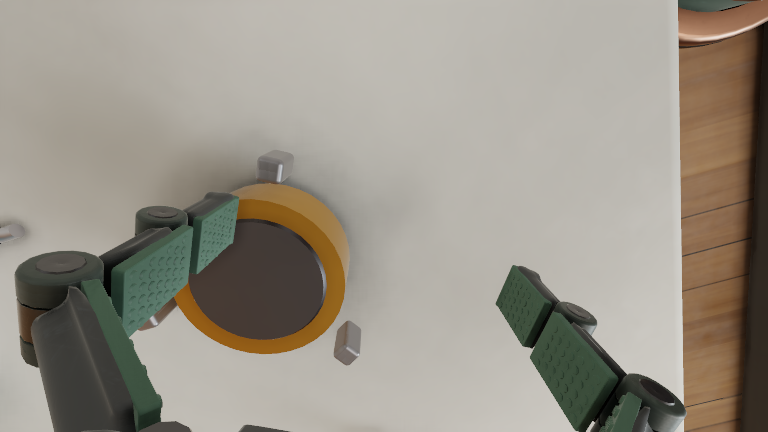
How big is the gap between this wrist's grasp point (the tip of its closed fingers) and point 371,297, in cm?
10.6

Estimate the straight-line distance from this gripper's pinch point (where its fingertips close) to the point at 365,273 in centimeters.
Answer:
9.3

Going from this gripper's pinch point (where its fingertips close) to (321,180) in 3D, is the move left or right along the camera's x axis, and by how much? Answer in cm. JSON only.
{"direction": "left", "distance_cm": 3.9}

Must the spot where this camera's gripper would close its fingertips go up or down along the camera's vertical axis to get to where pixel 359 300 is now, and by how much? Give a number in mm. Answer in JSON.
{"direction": "down", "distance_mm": 48}

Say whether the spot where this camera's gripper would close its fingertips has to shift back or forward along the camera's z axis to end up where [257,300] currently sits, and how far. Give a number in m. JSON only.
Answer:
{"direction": "forward", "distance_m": 0.037}

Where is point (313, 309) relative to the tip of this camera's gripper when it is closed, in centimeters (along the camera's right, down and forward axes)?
(-4.0, 3.9, 4.0)

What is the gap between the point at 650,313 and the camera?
27.7cm

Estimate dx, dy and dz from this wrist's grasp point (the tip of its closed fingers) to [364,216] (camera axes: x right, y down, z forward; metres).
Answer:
(-0.010, -0.018, 0.074)

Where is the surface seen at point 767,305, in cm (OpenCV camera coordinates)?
(125.5, 29.3, 110.5)

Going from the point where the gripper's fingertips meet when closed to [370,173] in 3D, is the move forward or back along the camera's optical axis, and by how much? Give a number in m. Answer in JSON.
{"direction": "forward", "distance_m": 0.064}

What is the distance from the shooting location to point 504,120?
8.84 inches

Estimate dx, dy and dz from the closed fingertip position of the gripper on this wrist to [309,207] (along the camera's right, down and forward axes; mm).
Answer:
(-42, -24, 38)

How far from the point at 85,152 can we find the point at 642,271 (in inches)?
16.20

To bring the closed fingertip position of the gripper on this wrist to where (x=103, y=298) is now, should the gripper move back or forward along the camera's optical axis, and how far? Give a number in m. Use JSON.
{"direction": "back", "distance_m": 0.091}

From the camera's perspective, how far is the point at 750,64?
3.102 ft

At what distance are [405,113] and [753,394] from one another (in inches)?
73.27

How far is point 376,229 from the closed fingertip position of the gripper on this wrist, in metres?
0.08

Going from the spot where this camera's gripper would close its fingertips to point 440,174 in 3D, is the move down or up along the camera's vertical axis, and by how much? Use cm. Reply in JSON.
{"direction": "up", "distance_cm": 4.8}

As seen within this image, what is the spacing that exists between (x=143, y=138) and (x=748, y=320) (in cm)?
179.2

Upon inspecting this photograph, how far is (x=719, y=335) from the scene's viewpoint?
1.24 m
